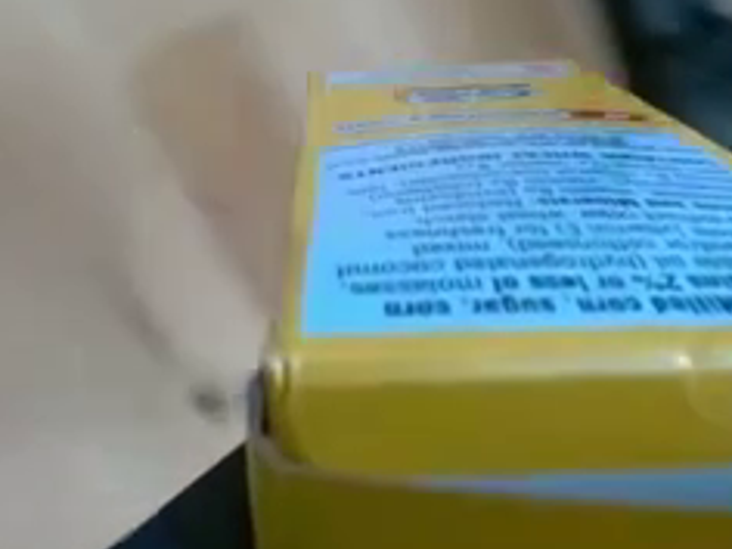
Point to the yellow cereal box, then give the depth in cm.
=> column 603, row 370, 5.0 centimetres
